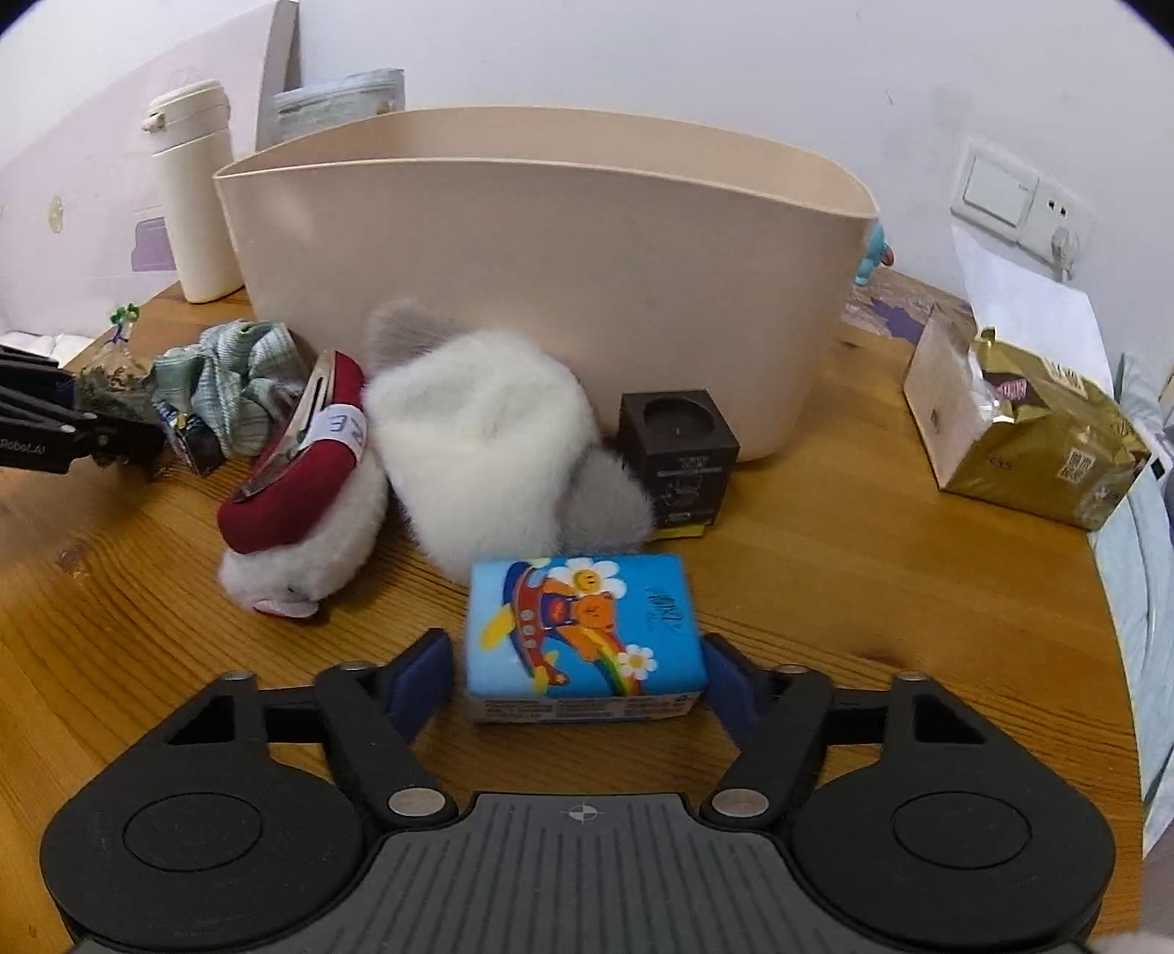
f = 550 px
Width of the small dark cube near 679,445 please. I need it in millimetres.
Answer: 37 millimetres
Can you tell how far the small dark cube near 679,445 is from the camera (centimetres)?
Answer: 17.1 centimetres
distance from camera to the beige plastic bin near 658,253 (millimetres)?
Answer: 156 millimetres
